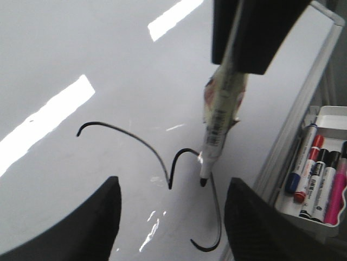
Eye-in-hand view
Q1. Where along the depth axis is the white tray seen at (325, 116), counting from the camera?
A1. around 0.604 meters

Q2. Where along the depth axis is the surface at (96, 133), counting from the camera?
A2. around 0.249 meters

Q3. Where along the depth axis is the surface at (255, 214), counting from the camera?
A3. around 0.084 meters

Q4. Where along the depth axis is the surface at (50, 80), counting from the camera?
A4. around 0.260 meters

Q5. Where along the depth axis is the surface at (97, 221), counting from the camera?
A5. around 0.083 meters

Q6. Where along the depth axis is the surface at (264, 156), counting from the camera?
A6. around 0.296 meters

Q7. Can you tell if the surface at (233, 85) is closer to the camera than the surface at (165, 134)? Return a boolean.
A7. true

